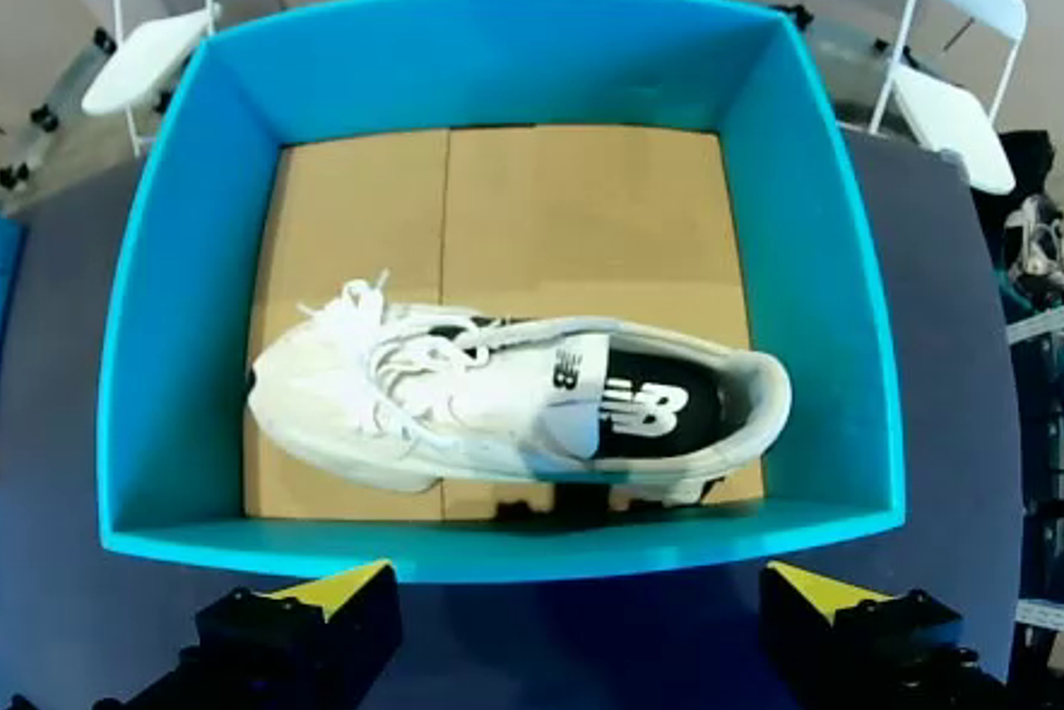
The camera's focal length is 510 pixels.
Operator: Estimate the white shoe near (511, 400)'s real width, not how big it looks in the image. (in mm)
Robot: 74 millimeters
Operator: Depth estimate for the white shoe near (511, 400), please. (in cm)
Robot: Approximately 21.5 centimeters.
